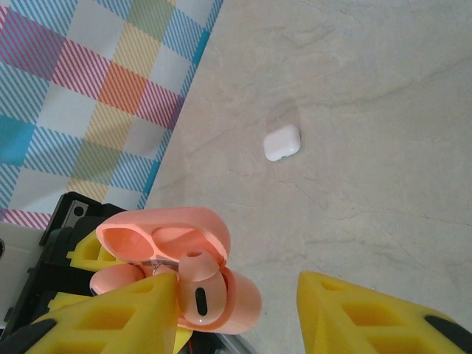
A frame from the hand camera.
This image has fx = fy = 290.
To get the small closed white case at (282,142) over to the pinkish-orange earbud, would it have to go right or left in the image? Left
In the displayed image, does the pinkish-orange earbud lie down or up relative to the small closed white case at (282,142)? Down
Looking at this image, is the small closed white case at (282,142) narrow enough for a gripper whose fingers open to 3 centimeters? No
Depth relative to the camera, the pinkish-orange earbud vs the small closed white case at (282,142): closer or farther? Closer
